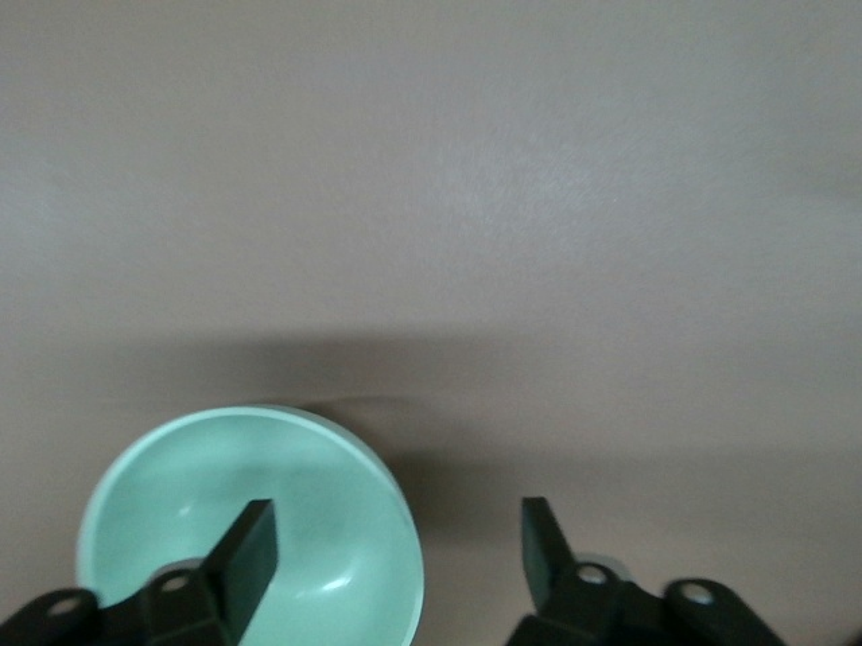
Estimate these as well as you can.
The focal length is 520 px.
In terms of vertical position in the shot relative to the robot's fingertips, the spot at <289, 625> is further down.
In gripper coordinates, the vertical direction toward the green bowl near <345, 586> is down.
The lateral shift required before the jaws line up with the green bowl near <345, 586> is 3.0 cm left.
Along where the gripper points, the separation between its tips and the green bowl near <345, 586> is 7.0 cm.
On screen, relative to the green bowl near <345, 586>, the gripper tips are higher.
